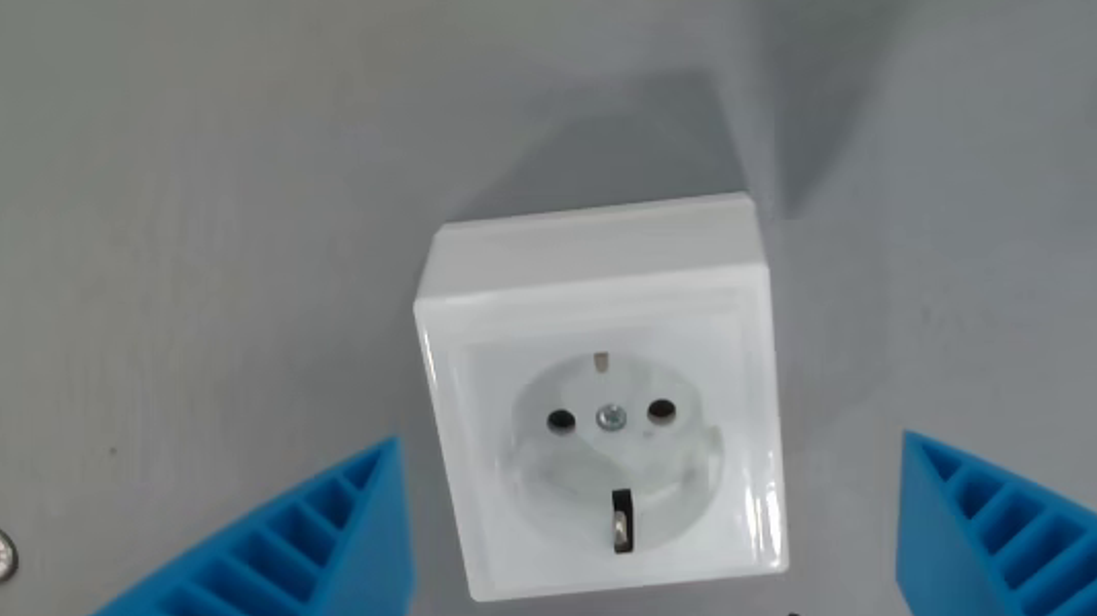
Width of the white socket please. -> about 6.0 centimeters
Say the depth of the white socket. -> about 21.2 centimeters
